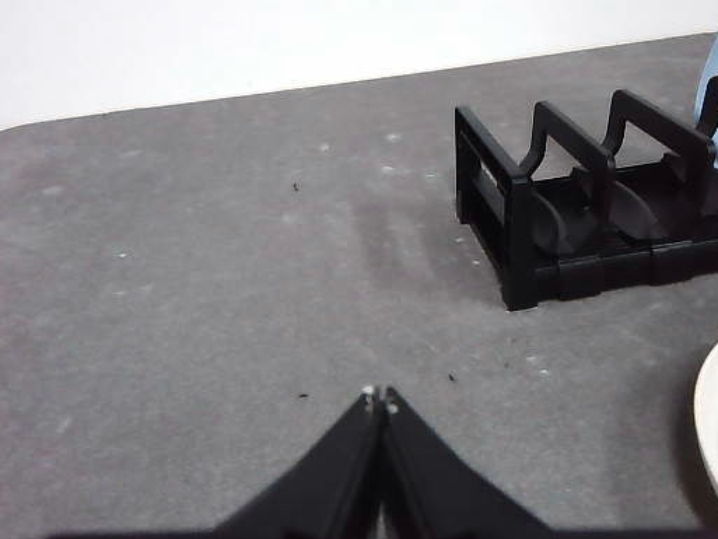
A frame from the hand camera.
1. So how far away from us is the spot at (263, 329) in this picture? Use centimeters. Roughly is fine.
36 cm.
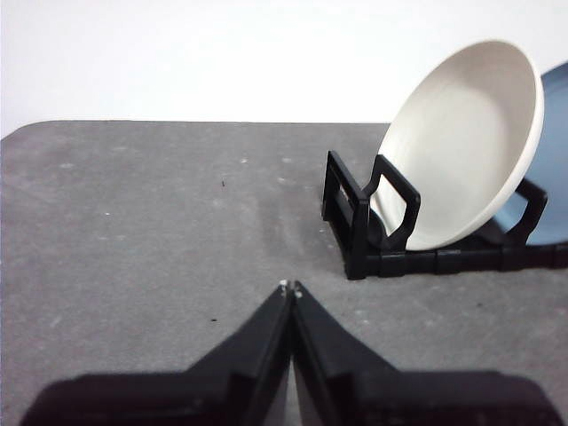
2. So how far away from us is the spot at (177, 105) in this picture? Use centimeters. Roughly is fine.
73 cm.
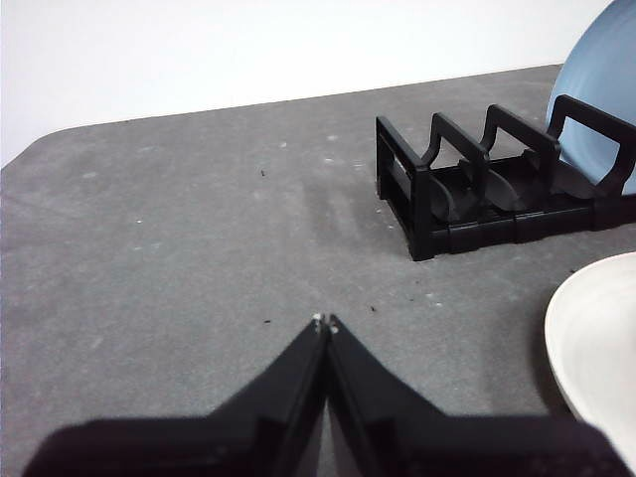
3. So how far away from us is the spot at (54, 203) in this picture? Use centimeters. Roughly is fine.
49 cm.
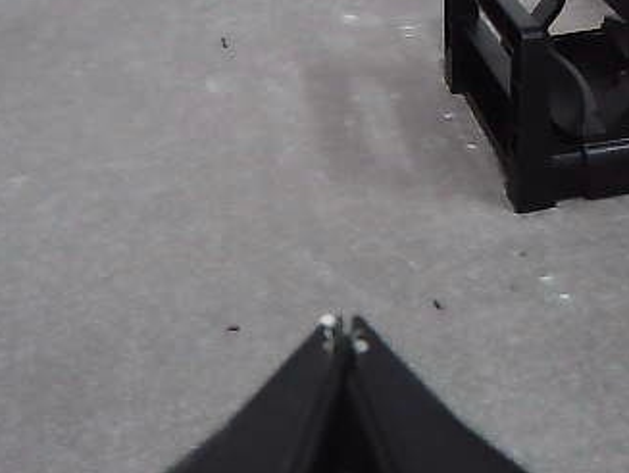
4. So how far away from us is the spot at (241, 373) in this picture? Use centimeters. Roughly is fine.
29 cm.
